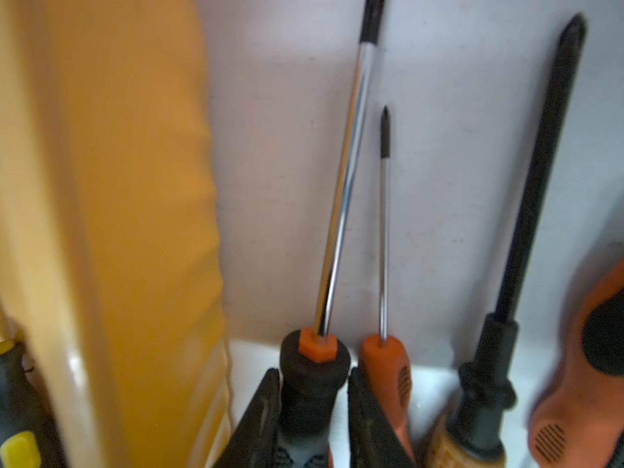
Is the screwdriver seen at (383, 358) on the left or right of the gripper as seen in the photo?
Right
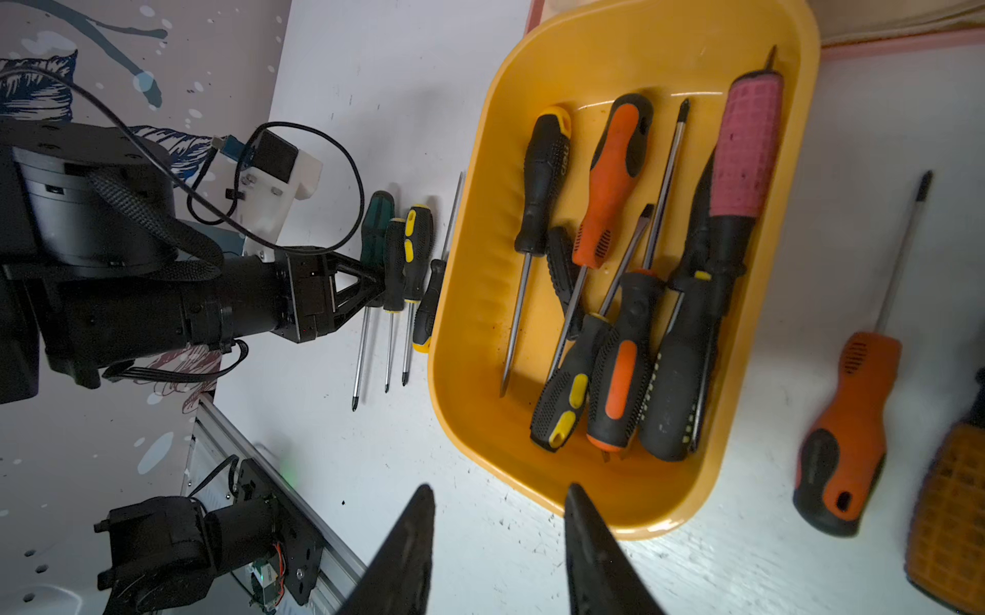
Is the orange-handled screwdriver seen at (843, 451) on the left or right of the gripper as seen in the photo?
Right
